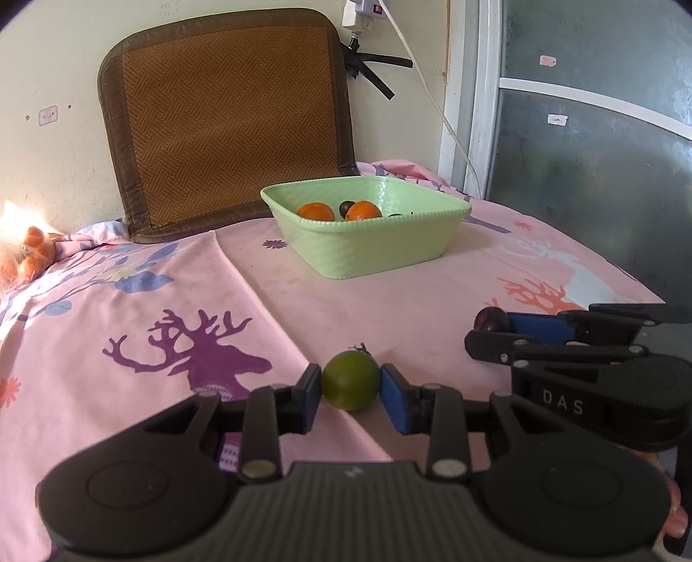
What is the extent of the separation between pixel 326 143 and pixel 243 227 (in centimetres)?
22.9

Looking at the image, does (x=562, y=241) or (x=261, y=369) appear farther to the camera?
(x=562, y=241)

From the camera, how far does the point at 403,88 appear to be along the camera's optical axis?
54.2 centimetres

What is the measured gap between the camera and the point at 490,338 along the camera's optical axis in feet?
0.562

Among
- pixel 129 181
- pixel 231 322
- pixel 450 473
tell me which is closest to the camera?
pixel 450 473

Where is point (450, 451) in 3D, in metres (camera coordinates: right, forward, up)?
(0.022, 0.066, -0.035)

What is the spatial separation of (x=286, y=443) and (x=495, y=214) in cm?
45.5

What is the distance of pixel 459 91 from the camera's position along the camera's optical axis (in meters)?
0.563

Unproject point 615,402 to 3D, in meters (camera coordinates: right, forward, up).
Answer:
(0.087, 0.077, -0.035)

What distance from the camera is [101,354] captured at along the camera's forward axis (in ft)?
0.552

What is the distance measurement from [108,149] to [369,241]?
411 millimetres

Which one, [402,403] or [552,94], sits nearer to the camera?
[402,403]

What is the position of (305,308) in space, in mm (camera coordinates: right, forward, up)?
(-35, 227, -8)

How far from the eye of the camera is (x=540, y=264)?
0.314 metres

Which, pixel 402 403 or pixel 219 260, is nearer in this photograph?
pixel 402 403

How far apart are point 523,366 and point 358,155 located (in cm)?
53.5

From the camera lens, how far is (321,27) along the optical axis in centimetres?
38.1

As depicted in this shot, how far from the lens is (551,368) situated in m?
0.115

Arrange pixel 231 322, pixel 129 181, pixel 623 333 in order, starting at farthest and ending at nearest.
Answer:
1. pixel 129 181
2. pixel 231 322
3. pixel 623 333

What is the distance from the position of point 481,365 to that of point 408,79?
595 mm

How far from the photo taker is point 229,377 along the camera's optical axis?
0.167 meters

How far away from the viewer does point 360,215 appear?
0.985ft

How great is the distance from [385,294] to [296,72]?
0.401 metres
